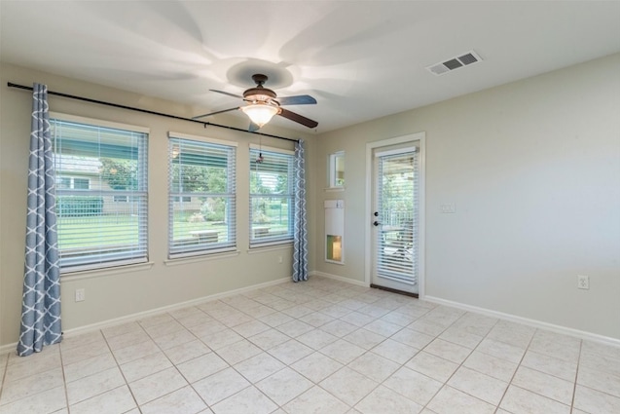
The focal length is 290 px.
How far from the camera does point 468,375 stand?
2.23m

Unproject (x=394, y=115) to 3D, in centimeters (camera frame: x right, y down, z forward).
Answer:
(123, -132, 422)

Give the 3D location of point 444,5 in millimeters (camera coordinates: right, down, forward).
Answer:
(893, -1340, 1937)

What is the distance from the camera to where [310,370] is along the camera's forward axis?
231 centimetres

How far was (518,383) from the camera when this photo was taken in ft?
6.99

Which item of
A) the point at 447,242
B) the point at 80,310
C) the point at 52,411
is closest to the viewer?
the point at 52,411

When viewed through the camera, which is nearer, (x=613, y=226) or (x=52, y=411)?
(x=52, y=411)

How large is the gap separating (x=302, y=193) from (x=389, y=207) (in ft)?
4.77

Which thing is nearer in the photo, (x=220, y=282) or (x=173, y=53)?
(x=173, y=53)

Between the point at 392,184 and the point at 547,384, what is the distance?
2808mm

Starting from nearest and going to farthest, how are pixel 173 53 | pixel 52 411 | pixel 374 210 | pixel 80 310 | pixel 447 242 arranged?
pixel 52 411 < pixel 173 53 < pixel 80 310 < pixel 447 242 < pixel 374 210

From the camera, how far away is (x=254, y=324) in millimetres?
3184

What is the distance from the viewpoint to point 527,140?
10.1ft

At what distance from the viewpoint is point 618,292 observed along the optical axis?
8.54 ft

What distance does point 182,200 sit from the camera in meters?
3.76

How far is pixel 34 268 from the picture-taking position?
2611 millimetres

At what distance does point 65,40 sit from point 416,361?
12.6 ft

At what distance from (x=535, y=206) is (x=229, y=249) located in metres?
3.75

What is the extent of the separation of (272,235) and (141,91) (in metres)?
2.65

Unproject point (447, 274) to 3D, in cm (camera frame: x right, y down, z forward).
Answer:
(175, 86, 372)

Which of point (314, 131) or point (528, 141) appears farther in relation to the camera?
point (314, 131)

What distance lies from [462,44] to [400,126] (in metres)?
1.77

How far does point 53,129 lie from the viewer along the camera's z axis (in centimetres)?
287
